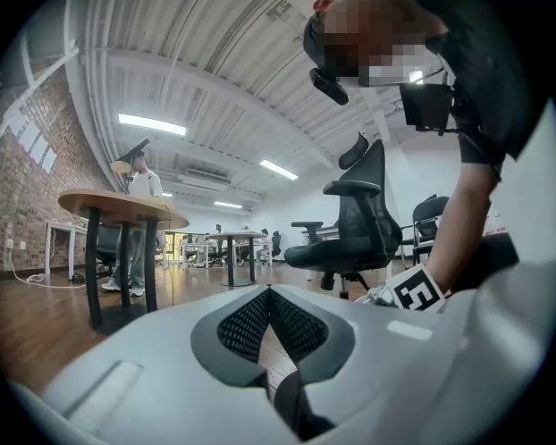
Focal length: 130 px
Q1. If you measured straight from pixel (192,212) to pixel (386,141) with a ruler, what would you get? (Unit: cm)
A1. Approximately 596.6 centimetres.

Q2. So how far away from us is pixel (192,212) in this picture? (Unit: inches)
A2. Approximately 170.2 inches.

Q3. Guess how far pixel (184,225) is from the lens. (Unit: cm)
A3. Approximately 90.4 centimetres.

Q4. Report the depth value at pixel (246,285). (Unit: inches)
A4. Approximately 65.1 inches.

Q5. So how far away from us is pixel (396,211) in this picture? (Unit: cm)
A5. Approximately 233.1 centimetres.

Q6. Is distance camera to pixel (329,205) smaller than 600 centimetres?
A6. Yes.

